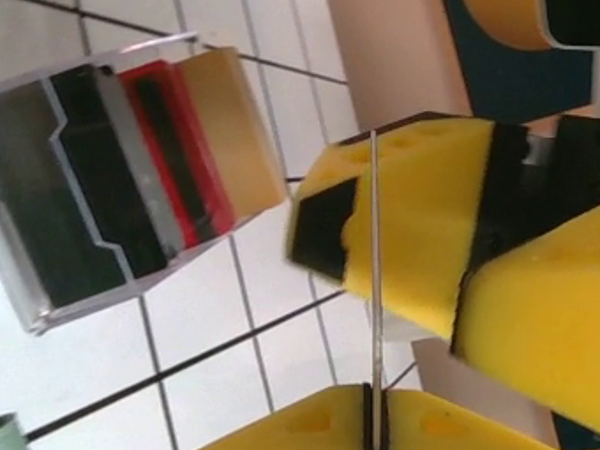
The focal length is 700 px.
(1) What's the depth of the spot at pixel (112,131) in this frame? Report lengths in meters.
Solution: Roughly 0.300 m
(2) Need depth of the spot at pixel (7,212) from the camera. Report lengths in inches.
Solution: Roughly 12.1 in
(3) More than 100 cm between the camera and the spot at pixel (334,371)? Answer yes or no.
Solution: No
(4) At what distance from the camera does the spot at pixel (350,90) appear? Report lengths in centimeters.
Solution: Roughly 74.3 cm
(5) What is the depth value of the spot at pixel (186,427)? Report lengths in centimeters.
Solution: Roughly 39.0 cm
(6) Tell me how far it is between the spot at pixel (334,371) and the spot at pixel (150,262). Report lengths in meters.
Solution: Roughly 0.284 m
